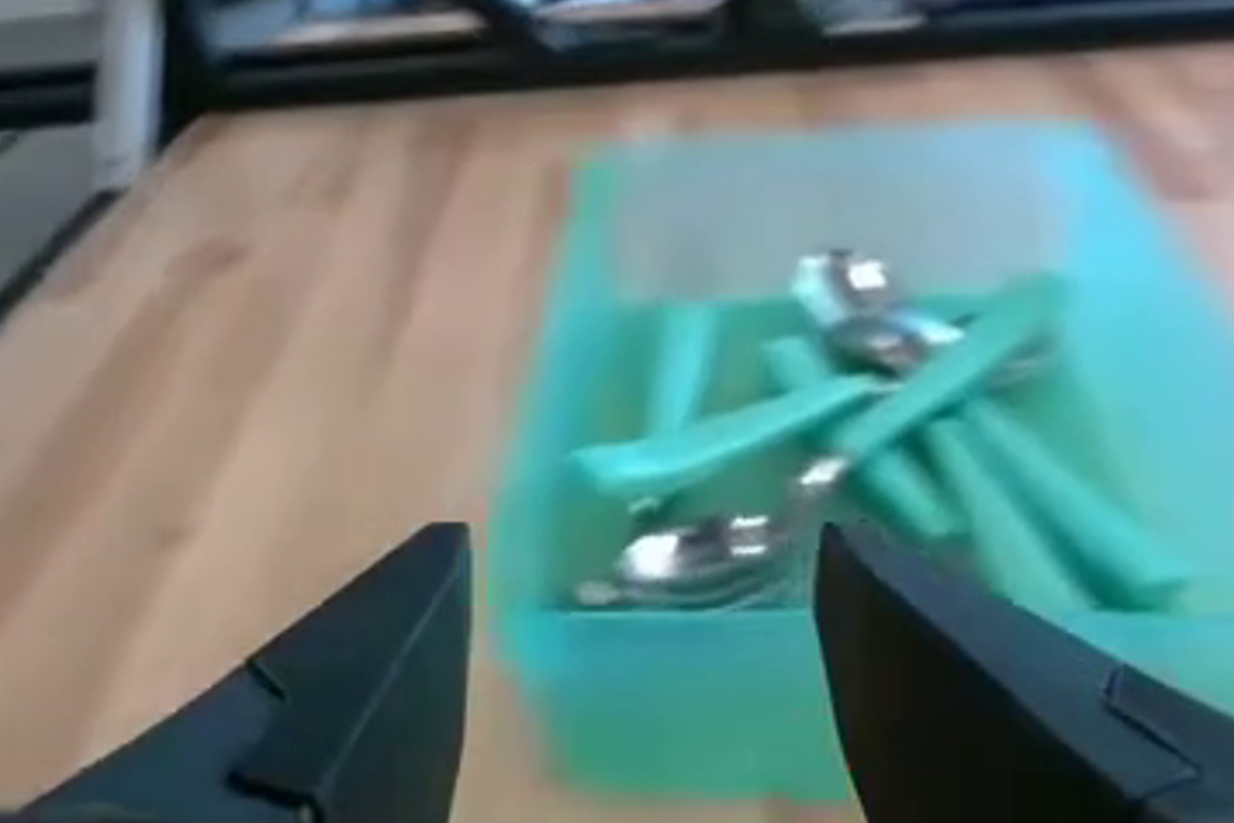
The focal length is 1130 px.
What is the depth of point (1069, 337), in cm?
39.5
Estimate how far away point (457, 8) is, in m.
0.685
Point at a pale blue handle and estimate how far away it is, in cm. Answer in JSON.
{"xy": [634, 468], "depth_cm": 33.0}
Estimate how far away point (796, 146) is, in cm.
41.5
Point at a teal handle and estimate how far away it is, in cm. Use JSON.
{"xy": [1118, 551], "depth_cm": 29.9}
